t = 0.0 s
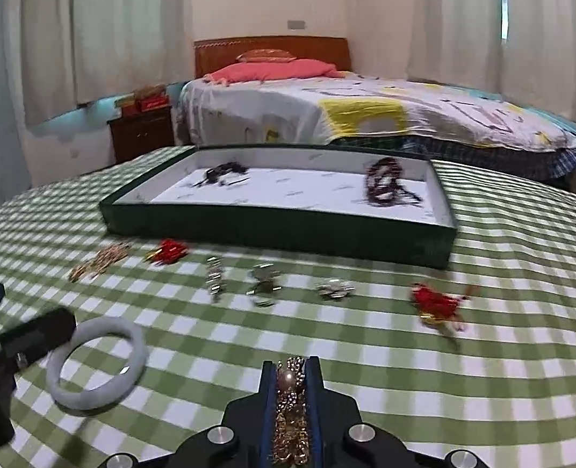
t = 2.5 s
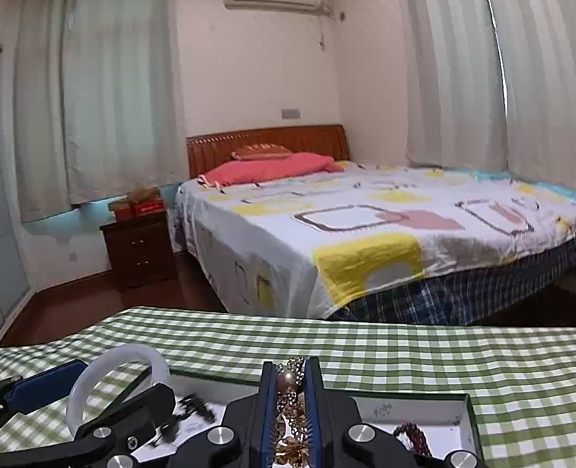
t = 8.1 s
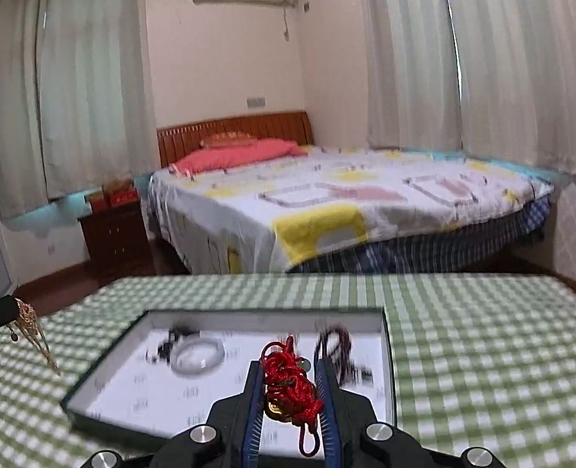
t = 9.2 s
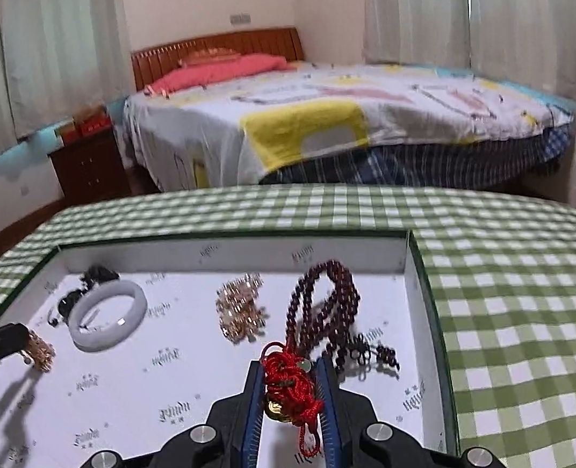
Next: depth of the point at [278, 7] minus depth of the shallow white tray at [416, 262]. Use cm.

217.7 centimetres more distance.

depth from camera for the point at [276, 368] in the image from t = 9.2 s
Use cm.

The camera is 11.5 centimetres from the point at [276, 368] in the image from t = 9.2 s.

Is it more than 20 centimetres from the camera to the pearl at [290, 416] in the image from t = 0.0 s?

no

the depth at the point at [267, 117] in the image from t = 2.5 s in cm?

About 265.9 centimetres from the camera.

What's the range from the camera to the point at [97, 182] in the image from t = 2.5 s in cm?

Around 206.3 centimetres.

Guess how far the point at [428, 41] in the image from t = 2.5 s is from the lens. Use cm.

It's roughly 167.8 centimetres from the lens.

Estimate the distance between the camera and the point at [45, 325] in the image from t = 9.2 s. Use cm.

Close to 22.3 centimetres.

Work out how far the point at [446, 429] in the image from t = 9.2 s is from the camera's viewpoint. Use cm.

10.1 centimetres, roughly.

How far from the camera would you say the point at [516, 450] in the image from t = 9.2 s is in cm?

Around 10.5 centimetres.

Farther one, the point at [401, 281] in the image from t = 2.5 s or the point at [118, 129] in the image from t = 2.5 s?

The farther one is the point at [118, 129] in the image from t = 2.5 s.

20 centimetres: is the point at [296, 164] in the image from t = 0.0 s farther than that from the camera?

yes

